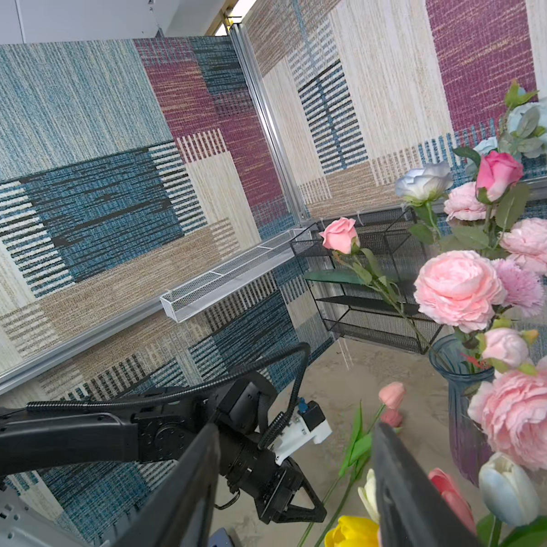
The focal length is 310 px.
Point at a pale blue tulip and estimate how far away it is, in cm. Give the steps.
Position in the image: (512, 502)
Endpoints: (485, 504), (528, 478)
Apparent span = √((528 − 485)² + (504 − 478)²) = 50 px
Physical span ≈ 3.4 cm
Distance from the camera = focal length × physical span / apparent span = 310 × 3.4 / 50 = 21.1 cm
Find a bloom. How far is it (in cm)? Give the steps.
Position in the image: (457, 283)
Endpoints: (437, 322), (481, 256)
Apparent span = √((481 − 437)² + (322 − 256)²) = 79 px
Physical span ≈ 7.1 cm
Distance from the camera = focal length × physical span / apparent span = 310 × 7.1 / 79 = 27.9 cm
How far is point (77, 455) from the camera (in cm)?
35.2
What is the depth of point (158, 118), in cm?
75.2
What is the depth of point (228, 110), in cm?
86.4
